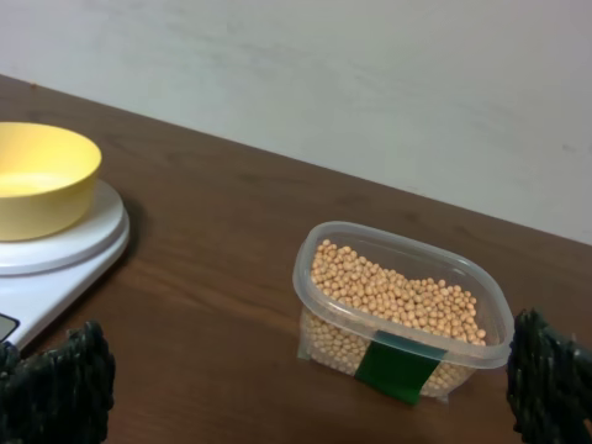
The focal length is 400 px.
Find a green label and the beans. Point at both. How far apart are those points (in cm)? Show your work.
Green label: at (392, 369), depth ≈ 27.6 cm
Beans: at (398, 296), depth ≈ 30.2 cm
Offset across the image ≈ 4.7 cm
Depth offset = 30.2 − 27.6 = 2.6 cm
Total distance = √(offset across the image² + depth offset²) = √(4.7² + 2.6²) = 5.4 cm
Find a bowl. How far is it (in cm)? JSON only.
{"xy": [4, 174], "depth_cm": 33.2}
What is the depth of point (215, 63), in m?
0.562
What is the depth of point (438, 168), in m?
0.585
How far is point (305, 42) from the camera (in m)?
0.529
